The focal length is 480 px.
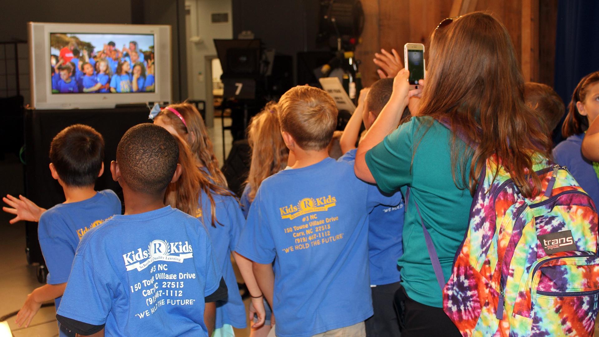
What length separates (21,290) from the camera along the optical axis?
354 centimetres

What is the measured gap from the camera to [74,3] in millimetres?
5246

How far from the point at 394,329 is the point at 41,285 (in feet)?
9.34

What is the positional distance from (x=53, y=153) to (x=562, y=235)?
178 cm

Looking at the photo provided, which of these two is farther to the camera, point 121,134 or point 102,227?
point 121,134

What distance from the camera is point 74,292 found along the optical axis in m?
1.14

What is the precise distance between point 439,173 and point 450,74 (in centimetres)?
27

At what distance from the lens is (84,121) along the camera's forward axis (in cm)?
338

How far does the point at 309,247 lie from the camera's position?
1.66 m

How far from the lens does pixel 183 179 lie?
6.12 ft

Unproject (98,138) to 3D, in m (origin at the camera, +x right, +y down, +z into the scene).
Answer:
(-0.85, -0.13, 2.06)

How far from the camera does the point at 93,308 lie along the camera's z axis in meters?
1.14

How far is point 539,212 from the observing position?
114cm

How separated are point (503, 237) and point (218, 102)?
12538 millimetres

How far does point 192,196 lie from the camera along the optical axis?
188 centimetres

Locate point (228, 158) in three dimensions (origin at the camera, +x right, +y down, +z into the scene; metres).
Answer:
(-0.61, -0.09, 4.17)

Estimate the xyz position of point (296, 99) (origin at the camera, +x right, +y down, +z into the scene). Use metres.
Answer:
(-0.01, -0.25, 1.78)

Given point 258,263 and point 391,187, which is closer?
point 391,187

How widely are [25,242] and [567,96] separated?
475cm

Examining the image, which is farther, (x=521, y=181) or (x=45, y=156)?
(x=45, y=156)

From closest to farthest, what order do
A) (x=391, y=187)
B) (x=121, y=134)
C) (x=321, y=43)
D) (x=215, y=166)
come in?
1. (x=391, y=187)
2. (x=215, y=166)
3. (x=121, y=134)
4. (x=321, y=43)

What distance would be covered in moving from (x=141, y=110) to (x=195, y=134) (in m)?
1.40

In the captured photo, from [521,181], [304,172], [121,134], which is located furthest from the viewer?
[121,134]
